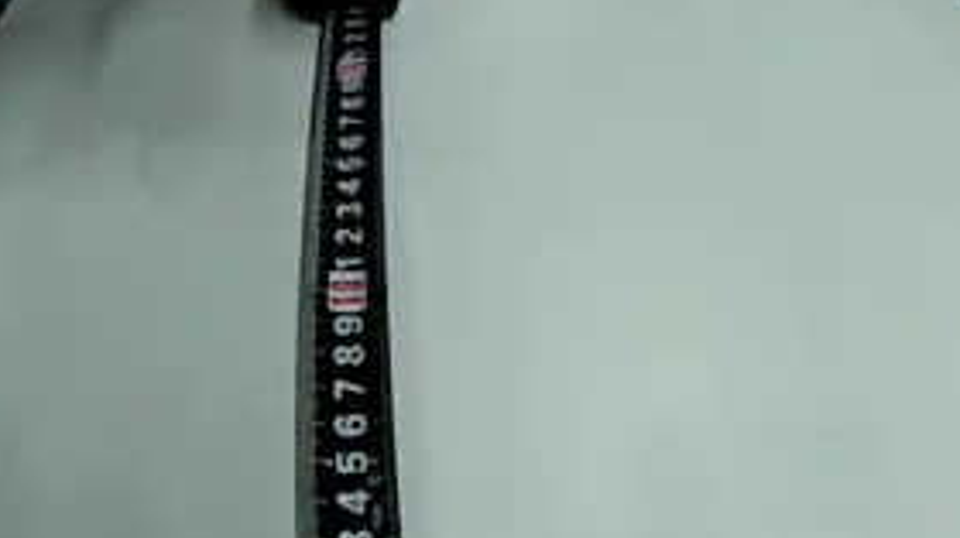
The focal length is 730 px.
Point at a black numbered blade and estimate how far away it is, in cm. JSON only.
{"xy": [351, 481], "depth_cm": 16.7}
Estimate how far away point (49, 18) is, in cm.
27.8
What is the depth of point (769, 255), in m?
0.232
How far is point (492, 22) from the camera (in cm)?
28.2
